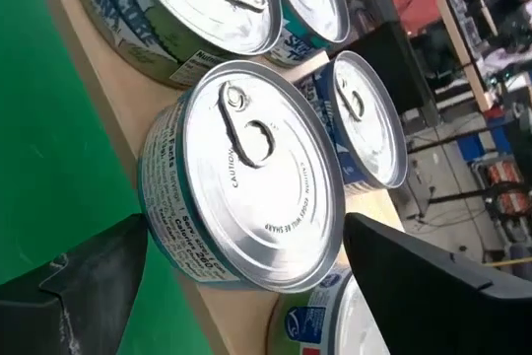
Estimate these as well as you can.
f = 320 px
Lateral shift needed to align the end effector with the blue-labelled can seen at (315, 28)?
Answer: Right 0.038 metres
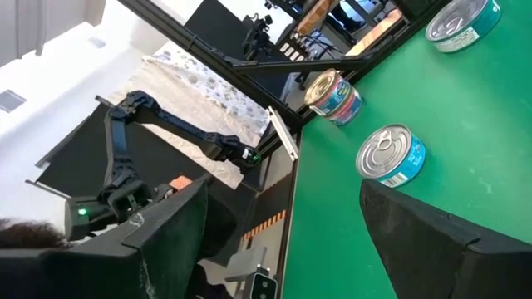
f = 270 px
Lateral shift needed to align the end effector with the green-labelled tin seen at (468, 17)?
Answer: Right 0.269 metres
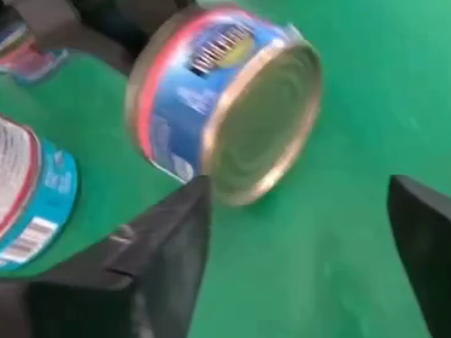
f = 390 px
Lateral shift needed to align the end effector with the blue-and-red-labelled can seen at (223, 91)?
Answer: Left 0.027 metres
